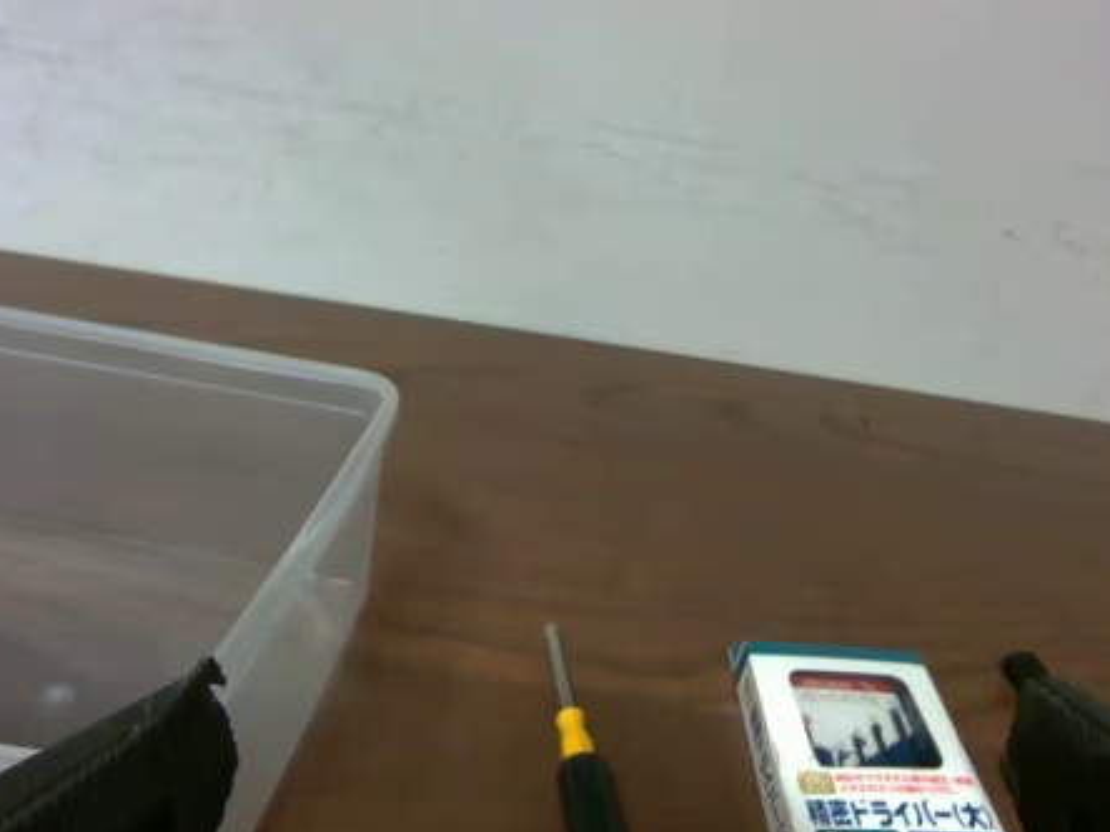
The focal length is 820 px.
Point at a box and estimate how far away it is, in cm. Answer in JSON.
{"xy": [878, 805], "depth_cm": 27.3}
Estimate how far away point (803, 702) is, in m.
0.309
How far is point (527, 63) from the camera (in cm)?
50.0
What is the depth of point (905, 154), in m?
0.536
